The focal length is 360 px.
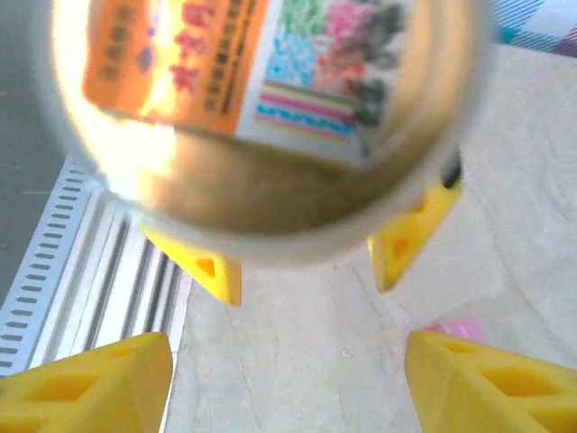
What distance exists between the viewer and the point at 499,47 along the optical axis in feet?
1.941

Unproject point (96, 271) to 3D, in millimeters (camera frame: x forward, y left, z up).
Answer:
(351, 187, -53)

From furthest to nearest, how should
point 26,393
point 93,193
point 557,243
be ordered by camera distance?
point 557,243 → point 93,193 → point 26,393

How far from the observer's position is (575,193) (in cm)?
48.1

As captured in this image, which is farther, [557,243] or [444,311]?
[557,243]

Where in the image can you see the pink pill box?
[455, 329]

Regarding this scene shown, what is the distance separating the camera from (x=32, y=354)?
0.314 metres

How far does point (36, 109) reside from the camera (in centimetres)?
41.5

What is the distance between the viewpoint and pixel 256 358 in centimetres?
33.8

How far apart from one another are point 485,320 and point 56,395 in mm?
421

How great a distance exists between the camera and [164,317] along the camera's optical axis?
13.52 inches

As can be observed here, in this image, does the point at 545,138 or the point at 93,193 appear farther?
the point at 545,138

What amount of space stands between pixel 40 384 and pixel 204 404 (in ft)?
0.936

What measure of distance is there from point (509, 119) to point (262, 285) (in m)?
0.445

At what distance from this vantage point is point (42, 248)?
0.352 m

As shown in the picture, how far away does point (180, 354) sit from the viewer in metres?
0.330

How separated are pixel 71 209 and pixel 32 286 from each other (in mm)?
84

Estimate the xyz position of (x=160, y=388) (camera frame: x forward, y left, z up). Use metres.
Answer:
(0.087, 0.030, -0.042)
